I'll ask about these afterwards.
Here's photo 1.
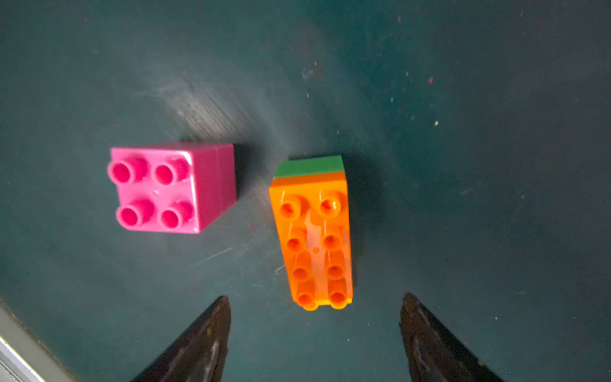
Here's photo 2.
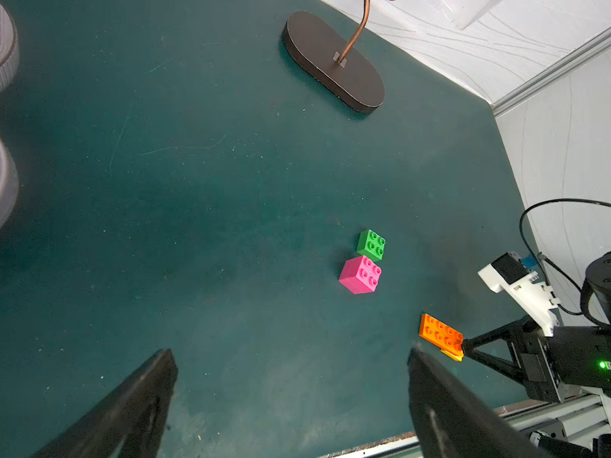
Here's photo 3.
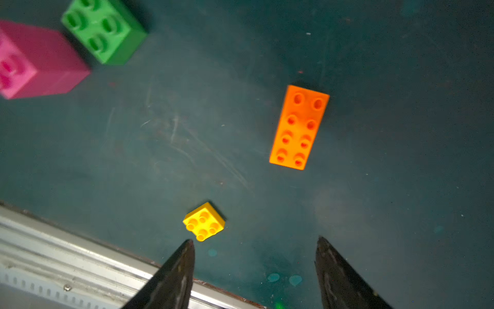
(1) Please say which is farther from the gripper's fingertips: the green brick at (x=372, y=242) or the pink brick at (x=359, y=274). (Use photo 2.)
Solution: The green brick
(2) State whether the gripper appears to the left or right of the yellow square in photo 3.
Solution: Right
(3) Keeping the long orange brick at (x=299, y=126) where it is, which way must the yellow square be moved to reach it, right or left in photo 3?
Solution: Right
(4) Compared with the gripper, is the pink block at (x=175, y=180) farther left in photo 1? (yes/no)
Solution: Yes
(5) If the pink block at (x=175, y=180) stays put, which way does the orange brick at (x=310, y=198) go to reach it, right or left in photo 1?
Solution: Left
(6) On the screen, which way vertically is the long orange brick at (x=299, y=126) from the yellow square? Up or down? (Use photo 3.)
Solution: Up
